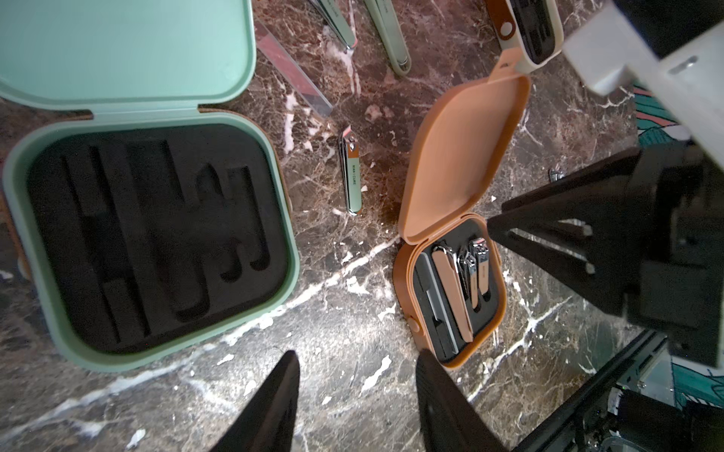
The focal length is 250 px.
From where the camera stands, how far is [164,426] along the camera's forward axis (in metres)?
0.14

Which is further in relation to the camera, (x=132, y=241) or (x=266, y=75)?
(x=266, y=75)

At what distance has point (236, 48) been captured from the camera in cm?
12.9

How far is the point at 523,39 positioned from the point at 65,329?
1.432ft

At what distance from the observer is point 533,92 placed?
321mm

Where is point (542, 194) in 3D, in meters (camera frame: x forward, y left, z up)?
(0.177, -0.130, 0.016)

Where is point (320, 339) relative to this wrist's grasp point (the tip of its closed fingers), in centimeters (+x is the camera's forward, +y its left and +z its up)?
(8.3, 2.4, -2.8)

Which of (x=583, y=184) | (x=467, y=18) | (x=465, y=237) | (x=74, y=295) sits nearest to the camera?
(x=74, y=295)

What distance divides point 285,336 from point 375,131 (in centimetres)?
15.7

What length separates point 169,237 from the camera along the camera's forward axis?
131 millimetres

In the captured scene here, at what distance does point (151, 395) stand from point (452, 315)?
21.1cm

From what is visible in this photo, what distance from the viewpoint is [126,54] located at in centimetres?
11.1

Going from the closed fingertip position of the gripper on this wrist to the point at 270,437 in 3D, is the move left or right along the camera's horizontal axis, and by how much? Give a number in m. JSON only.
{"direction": "left", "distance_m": 0.022}

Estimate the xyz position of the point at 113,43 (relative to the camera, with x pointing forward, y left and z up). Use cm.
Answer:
(10.7, 10.3, 7.0)

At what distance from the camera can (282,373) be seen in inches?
3.17

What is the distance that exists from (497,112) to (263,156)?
15.6 cm

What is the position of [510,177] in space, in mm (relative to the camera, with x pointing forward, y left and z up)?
(291, -178, 46)

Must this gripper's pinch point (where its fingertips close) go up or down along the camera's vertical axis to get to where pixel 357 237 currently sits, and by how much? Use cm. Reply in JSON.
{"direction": "up", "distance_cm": 3.7}

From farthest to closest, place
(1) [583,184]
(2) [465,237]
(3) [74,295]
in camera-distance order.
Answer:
1. (2) [465,237]
2. (1) [583,184]
3. (3) [74,295]

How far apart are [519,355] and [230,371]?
0.30 meters

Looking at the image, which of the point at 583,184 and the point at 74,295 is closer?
the point at 74,295

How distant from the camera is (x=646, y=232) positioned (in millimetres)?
113

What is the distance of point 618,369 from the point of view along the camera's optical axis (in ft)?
1.29

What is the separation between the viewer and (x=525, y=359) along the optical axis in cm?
29.2

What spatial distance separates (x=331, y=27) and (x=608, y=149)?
0.51 m

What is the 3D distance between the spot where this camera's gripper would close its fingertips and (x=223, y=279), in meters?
0.09

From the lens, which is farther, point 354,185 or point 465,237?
point 465,237
